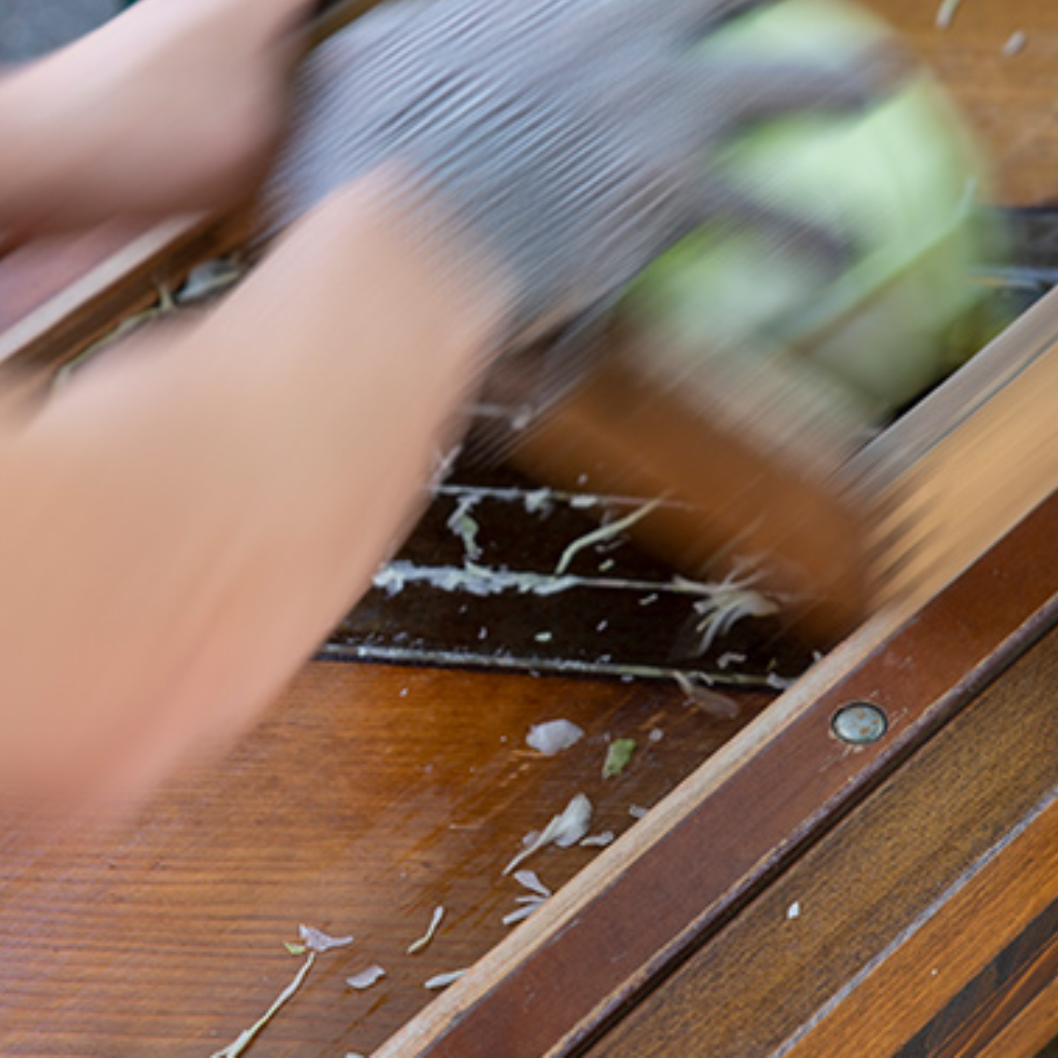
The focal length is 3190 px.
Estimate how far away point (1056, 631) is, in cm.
98.4
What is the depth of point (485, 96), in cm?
99.3
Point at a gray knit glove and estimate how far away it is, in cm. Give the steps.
Location: (563, 104)
Opposite edges: (272, 183), (899, 60)
Span in pixels = sqrt((899 - 272)**2 + (183 - 60)**2) = 639 px
Real span ~ 20.0 cm
Depth = focal length * real span / span in pixels = 3190 * 20.0 / 639 = 99.8 cm
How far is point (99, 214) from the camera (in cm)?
107.7
